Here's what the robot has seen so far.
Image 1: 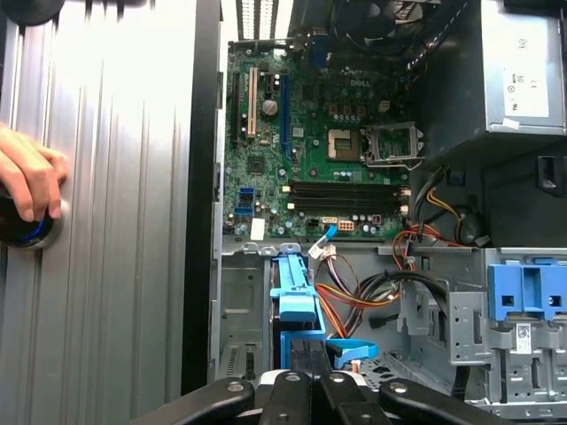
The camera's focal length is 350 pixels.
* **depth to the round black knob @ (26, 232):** 0.395 metres
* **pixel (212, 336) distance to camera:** 0.270 metres
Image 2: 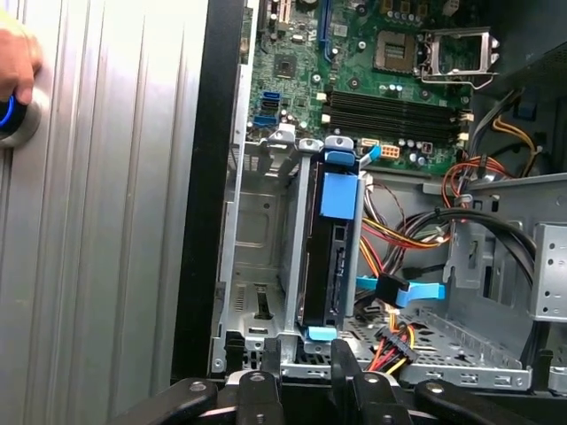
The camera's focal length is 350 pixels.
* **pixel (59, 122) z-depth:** 0.346 metres
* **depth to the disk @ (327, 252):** 0.215 metres
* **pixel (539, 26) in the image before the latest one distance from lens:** 0.327 metres
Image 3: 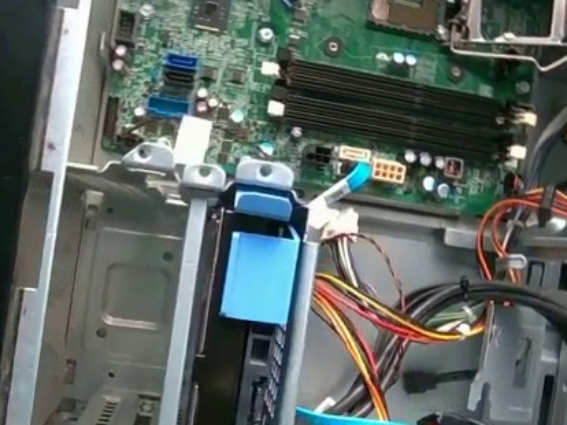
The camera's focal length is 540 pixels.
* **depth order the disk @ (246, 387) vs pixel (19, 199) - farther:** the disk @ (246, 387)
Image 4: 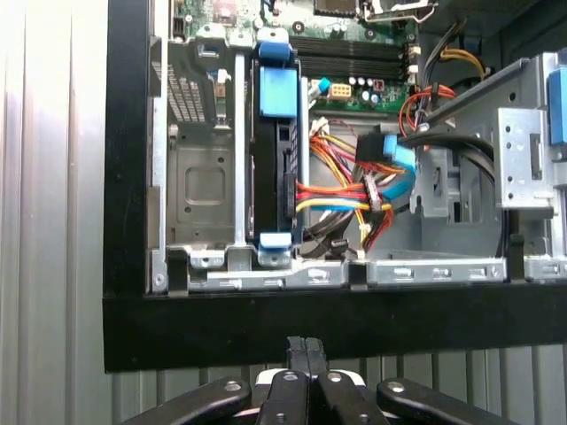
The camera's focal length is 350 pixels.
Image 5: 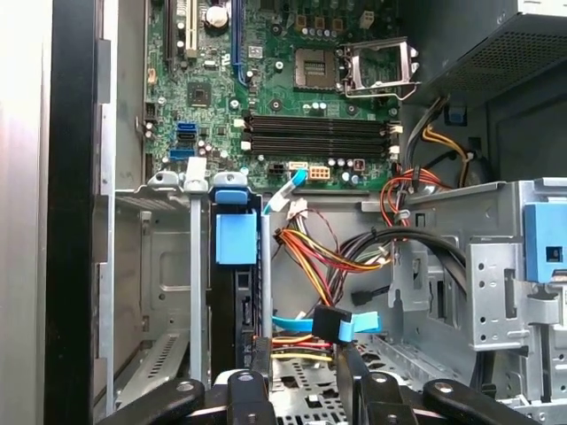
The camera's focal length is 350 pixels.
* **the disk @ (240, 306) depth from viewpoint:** 0.186 metres
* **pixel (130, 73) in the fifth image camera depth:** 0.281 metres
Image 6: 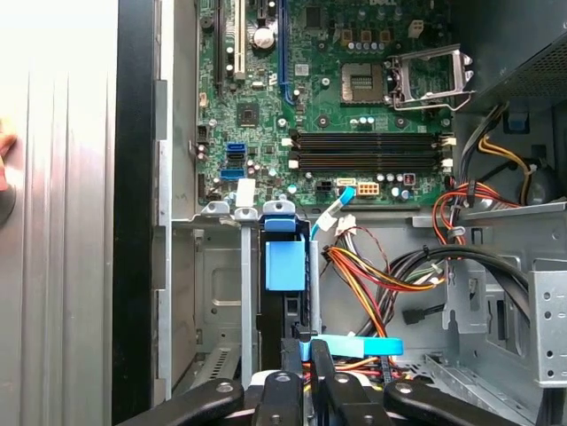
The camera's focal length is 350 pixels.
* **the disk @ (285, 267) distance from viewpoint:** 0.186 metres
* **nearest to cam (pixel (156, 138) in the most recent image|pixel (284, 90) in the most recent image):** pixel (156, 138) in the most recent image
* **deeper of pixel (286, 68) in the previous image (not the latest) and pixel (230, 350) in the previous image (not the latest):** pixel (286, 68) in the previous image (not the latest)
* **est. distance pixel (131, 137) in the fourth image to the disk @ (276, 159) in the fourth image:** 0.074 metres
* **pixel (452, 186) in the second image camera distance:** 0.348 metres
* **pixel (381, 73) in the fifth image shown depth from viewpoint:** 0.348 metres
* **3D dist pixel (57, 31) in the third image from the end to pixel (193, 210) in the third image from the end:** 0.213 metres
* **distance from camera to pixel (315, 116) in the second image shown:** 0.350 metres
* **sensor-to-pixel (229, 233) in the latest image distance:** 0.338 metres
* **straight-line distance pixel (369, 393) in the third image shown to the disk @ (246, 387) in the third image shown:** 0.111 metres
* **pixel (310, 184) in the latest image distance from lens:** 0.328 metres
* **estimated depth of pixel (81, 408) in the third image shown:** 0.295 metres
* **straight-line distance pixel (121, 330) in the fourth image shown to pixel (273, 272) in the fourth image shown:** 0.076 metres
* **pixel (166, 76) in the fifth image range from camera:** 0.317 metres
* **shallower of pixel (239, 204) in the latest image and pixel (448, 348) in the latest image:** pixel (239, 204) in the latest image
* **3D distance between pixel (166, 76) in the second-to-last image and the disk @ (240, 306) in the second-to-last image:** 0.234 metres
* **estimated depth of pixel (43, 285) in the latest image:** 0.339 metres
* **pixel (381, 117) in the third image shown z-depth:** 0.309 metres
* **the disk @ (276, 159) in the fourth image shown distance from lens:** 0.195 metres
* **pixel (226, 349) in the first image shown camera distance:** 0.414 metres
